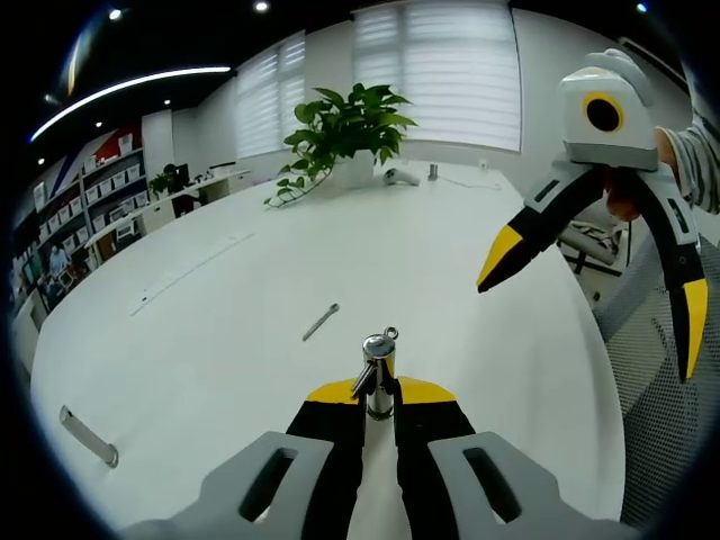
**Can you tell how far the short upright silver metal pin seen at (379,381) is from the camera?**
About 0.101 meters.

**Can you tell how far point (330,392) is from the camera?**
About 0.089 meters.

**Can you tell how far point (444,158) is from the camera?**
About 2.025 meters.

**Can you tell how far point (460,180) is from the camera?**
About 0.907 meters.

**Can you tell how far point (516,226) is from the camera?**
About 0.141 meters.

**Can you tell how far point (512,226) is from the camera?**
About 0.144 meters.

